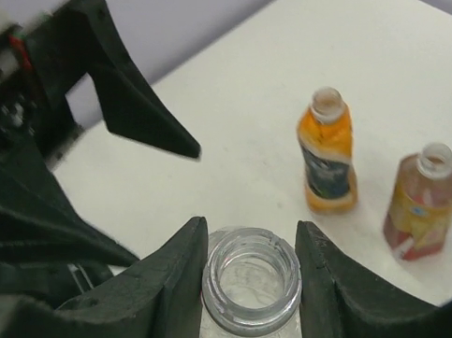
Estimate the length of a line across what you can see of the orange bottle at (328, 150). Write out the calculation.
Physical size ≈ 5.2 cm
Edge pixels: (302, 153), (351, 148)
Apparent size = sqrt((351 - 302)^2 + (153 - 148)^2) = 49 px
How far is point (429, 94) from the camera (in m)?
0.62
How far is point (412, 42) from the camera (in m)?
0.69
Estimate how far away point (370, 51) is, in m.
0.69
